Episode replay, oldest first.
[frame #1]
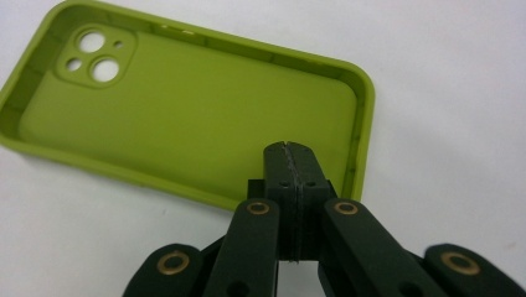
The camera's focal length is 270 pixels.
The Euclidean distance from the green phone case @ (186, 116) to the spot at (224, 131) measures 1.9 centimetres.
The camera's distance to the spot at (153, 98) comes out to 12.5 centimetres.
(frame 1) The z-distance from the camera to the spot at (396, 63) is 13.7 centimetres.
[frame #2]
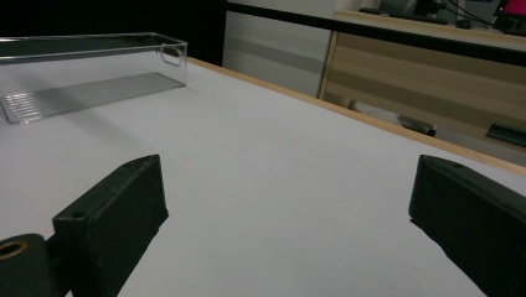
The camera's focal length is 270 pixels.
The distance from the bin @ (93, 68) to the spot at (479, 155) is 55.9 centimetres.
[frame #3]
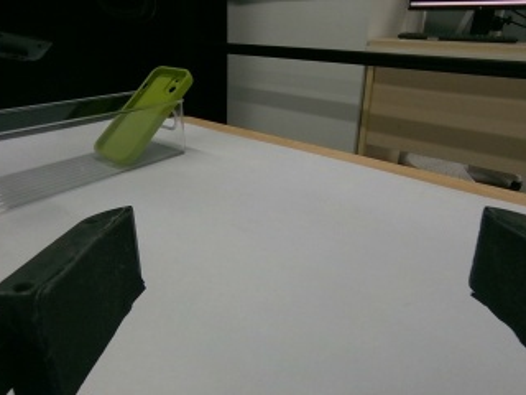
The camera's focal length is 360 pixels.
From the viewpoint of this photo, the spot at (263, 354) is 19.7 centimetres away.
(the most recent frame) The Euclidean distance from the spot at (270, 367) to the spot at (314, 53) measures 119.1 centimetres.
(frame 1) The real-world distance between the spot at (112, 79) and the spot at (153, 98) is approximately 2.3 centimetres.
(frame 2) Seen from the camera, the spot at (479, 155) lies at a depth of 40.2 centimetres.
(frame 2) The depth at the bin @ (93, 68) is 34.7 centimetres.
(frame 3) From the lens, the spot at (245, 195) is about 38.0 centimetres away.
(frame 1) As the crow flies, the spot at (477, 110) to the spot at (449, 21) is 5.3 centimetres.
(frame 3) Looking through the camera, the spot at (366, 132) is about 155.1 centimetres away.
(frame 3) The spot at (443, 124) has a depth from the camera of 135.0 centimetres.
